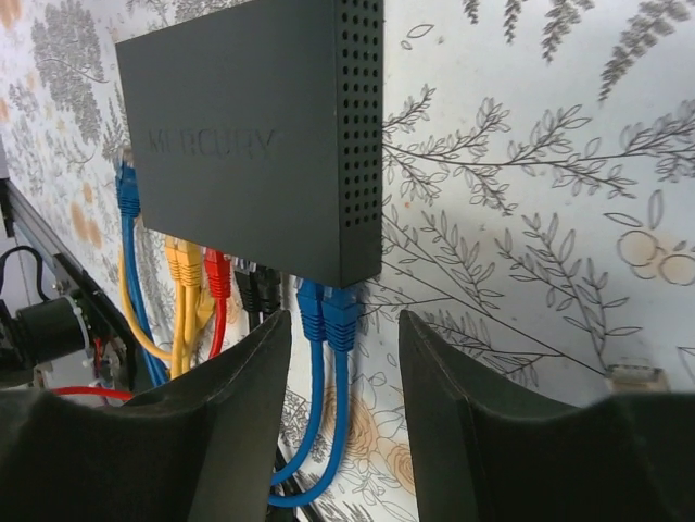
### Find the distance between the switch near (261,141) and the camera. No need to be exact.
6 inches.

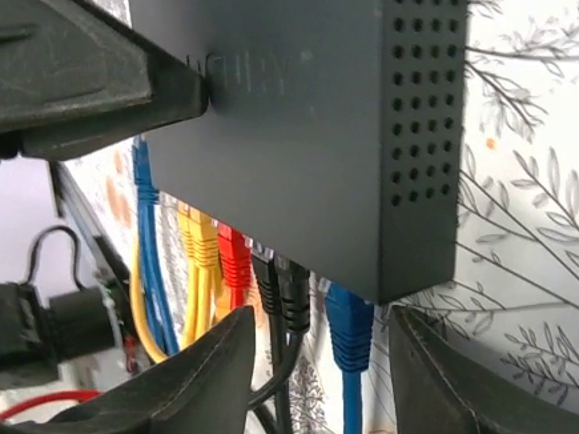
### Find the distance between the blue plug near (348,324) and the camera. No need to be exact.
6 inches.

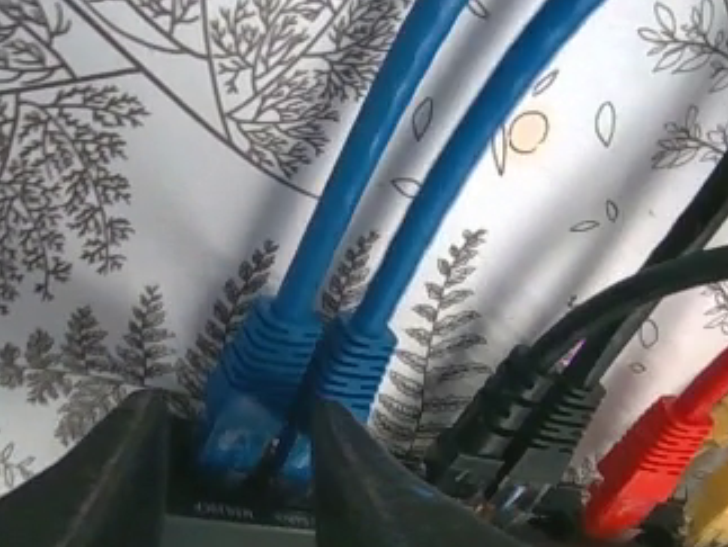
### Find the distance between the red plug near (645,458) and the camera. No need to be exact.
7 inches.

